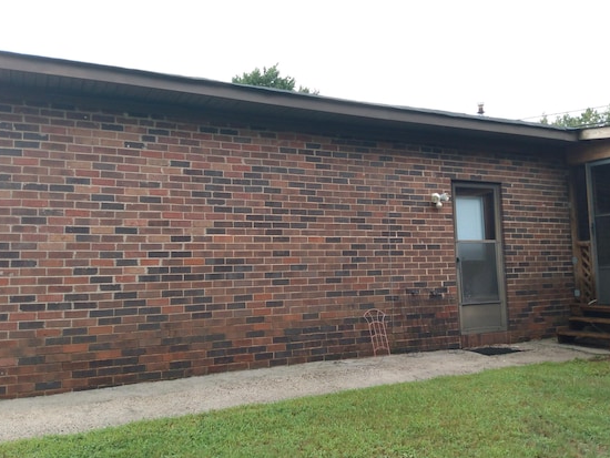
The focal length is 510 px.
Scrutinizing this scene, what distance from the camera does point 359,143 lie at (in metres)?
6.70

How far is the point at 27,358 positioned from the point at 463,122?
5891mm

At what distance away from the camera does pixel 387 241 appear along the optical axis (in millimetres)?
6784

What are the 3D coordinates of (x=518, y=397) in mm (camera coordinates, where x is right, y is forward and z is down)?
(1872, 4505, 1478)

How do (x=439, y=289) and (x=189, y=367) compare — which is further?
(x=439, y=289)

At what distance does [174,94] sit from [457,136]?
409 cm

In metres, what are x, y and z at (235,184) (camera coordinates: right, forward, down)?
(-0.82, 5.92, -0.52)

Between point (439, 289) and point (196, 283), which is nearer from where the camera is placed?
point (196, 283)

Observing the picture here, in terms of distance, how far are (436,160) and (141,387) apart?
4.85 meters

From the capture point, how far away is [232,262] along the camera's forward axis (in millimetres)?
5831

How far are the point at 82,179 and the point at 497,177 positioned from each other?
574cm

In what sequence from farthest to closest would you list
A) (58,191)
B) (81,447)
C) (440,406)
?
(58,191) → (440,406) → (81,447)

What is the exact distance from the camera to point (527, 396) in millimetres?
4554

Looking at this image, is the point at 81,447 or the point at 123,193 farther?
the point at 123,193

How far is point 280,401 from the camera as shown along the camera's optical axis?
4506 millimetres

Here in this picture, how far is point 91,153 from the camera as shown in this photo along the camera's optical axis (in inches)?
207

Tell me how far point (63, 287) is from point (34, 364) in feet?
2.51

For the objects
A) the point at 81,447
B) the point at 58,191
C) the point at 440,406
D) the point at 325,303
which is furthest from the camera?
the point at 325,303

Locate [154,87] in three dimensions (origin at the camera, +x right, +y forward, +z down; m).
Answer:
(-1.54, 5.10, -1.45)

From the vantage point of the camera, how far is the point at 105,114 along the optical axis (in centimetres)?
533

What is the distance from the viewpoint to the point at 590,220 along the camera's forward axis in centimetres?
808

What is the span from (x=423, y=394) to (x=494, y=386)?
30.9 inches

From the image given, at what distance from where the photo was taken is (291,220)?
20.3 ft
